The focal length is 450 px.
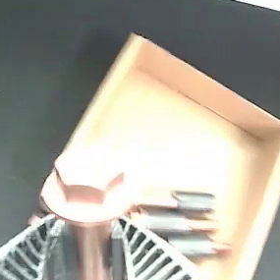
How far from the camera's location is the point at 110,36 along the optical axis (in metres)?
0.402

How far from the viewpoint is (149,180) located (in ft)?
1.183

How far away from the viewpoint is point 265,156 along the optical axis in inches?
15.39

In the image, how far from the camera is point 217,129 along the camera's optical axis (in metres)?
0.393

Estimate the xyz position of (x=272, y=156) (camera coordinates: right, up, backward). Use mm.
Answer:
(112, -14, -382)

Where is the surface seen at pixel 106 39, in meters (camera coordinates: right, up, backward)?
(-0.030, 0.089, -0.400)

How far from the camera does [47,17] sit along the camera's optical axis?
0.390m

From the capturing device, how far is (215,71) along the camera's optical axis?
41.9 centimetres

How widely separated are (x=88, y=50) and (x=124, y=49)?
33 millimetres

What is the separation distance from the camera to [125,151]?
36.4cm

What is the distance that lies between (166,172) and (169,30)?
5.47 inches

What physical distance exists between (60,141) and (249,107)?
0.157 metres

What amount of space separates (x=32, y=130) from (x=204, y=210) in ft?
0.500

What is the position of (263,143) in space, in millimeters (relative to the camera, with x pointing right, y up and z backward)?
(108, -3, -395)

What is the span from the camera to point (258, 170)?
15.37 inches

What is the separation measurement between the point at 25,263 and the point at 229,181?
11.66 inches

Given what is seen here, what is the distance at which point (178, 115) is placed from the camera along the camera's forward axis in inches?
15.23

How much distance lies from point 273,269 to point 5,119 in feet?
0.821
